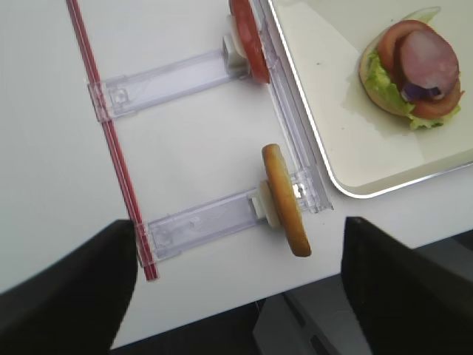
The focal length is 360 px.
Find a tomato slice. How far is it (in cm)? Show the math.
Location: (247, 38)
Edge pixels: (241, 43), (259, 38)
Size in pixels = sqrt((259 - 241)^2 + (43 - 38)^2) = 19 px
Actual size: about 1.6 cm
Distance = focal length * actual size / size in pixels = 360 * 1.6 / 19 = 30.3 cm
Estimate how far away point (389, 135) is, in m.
0.351
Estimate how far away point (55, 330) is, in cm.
7.0
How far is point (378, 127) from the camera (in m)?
0.352
